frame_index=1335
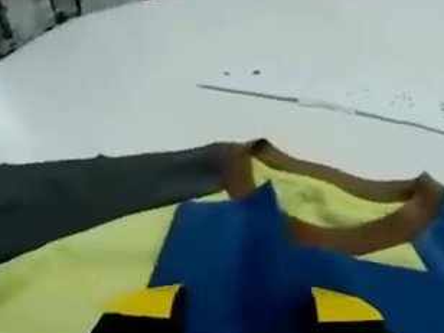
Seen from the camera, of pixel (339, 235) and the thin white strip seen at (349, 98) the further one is the thin white strip seen at (349, 98).
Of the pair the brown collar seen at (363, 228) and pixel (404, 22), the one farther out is pixel (404, 22).
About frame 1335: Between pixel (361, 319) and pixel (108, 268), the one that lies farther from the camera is pixel (108, 268).
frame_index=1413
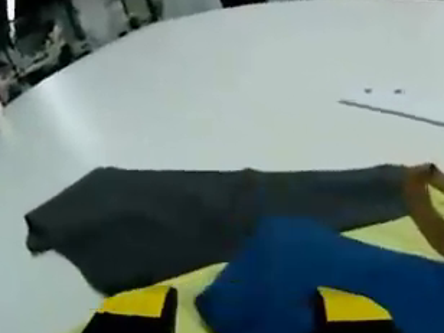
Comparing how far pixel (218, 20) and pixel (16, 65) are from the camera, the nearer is pixel (218, 20).
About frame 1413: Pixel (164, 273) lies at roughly 0.191 metres from the camera.
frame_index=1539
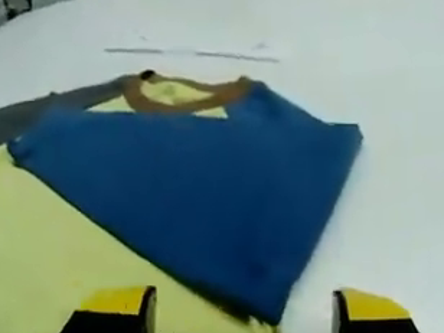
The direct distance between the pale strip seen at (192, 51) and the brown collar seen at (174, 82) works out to 0.093 metres.
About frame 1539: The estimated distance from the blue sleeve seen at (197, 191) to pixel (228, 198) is 0.021 metres.
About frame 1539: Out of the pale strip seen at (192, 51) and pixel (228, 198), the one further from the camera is the pale strip seen at (192, 51).
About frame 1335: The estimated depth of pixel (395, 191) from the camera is 0.159 metres.
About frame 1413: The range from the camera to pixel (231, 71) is 0.469 metres.
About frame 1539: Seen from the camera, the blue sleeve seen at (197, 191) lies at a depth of 0.187 metres.
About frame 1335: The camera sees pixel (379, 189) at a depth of 0.163 metres.
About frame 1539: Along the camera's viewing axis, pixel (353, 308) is 0.083 metres out.
